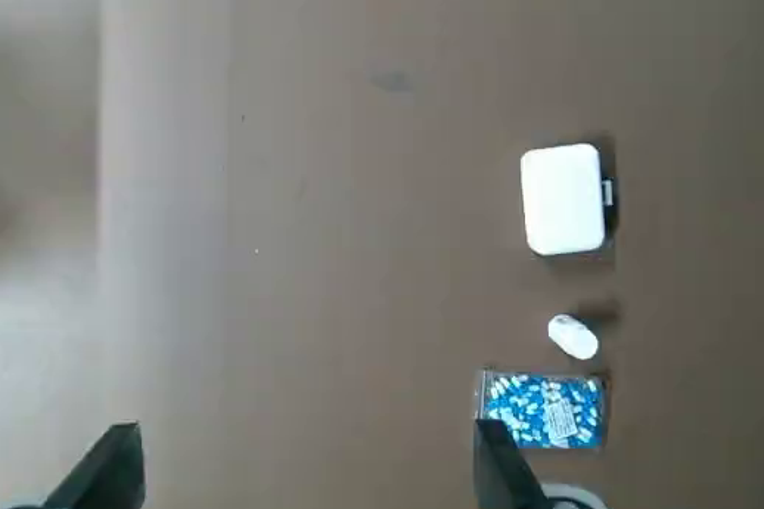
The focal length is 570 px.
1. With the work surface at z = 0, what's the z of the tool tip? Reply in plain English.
The tips are 456 millimetres up.
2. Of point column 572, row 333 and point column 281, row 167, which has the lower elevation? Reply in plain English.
It's point column 281, row 167.
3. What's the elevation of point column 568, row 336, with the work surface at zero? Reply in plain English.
Its height is 38 millimetres.
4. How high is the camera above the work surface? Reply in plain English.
The camera is at 604 millimetres.
